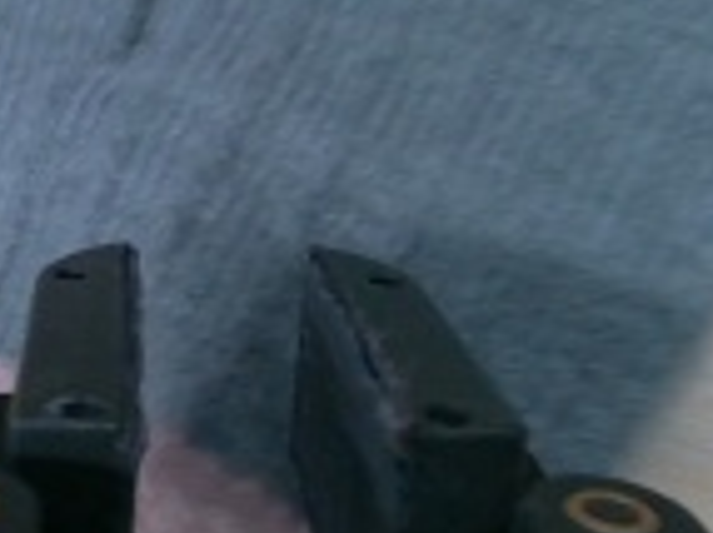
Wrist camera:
How far are the surface at (436, 146) and the surface at (301, 221) from each other? No need to be exact. Tell me briefly. Answer: Looks like 2 centimeters.
If I'm looking through this camera, how far away is the surface at (127, 72)? No need to be exact. Tell me briefly. Answer: Estimated at 14 centimeters.
What's the length of the vector from the surface at (221, 430) to the surface at (356, 396)? No need to be exact. Tell me briefly. Answer: 4 centimeters or so.
What's farther from the viewpoint: the surface at (436, 146) or the surface at (356, 396)? Answer in a sentence. Answer: The surface at (436, 146) is more distant.
Give me the direct distance from the surface at (396, 346) to the surface at (127, 72). No need to be exact. Tell me briefly. Answer: Somewhere around 8 centimeters.
